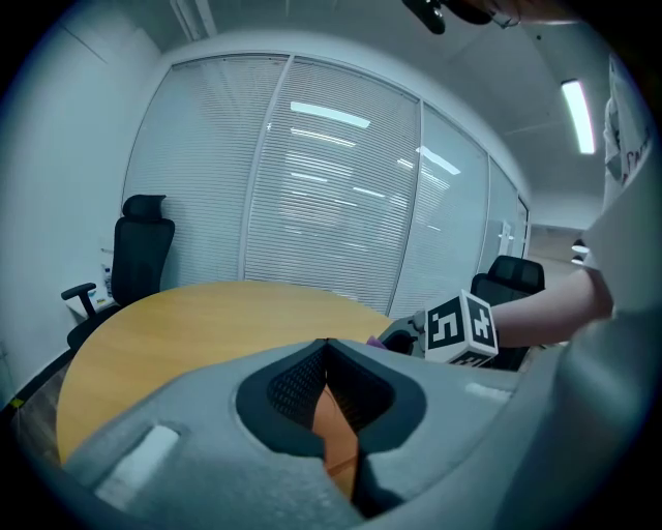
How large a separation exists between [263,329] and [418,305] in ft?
4.29

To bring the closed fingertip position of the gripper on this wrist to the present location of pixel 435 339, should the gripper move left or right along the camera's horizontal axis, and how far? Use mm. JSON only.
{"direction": "right", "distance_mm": 113}

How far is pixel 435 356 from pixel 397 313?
48.34 inches

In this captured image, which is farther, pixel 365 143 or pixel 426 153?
pixel 426 153

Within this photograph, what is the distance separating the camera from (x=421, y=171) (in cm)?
103.1

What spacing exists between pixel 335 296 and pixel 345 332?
336 millimetres

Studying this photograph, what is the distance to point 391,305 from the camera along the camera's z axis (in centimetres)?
119.0

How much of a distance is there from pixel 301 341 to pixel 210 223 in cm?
92.2

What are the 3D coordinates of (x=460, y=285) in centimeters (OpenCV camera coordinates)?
(138.7, 24.2, 135.1)

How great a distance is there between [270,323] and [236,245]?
65.1cm

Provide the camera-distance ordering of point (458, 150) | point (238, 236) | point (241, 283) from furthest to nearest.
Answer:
point (458, 150) → point (238, 236) → point (241, 283)

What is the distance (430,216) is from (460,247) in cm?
52.9

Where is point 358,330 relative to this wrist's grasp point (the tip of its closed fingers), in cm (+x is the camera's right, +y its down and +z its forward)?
(9.6, 19.0, 41.3)

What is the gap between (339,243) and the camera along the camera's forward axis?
40.06 inches

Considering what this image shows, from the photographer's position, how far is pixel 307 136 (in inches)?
32.93

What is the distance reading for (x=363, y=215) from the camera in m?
1.01

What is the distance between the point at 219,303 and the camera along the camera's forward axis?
1.683 feet

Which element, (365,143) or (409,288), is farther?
(409,288)

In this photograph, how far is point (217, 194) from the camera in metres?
0.81

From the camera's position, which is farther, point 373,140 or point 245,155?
point 373,140

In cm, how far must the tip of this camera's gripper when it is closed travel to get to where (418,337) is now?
16.2

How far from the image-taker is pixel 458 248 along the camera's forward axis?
4.108 ft

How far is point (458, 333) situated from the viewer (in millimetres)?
120

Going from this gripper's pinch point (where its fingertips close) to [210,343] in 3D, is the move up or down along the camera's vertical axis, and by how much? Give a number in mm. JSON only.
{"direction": "down", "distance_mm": 154}

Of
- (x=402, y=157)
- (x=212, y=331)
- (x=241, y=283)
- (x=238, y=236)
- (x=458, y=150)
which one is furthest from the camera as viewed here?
(x=458, y=150)

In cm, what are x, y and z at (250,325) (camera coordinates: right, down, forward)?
(-24.4, 19.9, 44.1)

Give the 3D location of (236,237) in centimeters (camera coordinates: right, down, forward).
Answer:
(-57.9, -15.5, 88.9)
